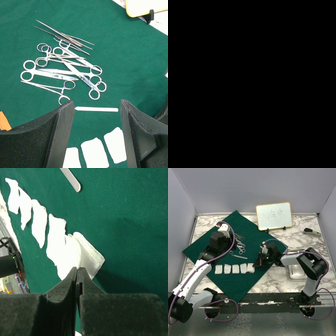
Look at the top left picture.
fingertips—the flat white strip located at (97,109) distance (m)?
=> I'd put it at 0.200 metres.
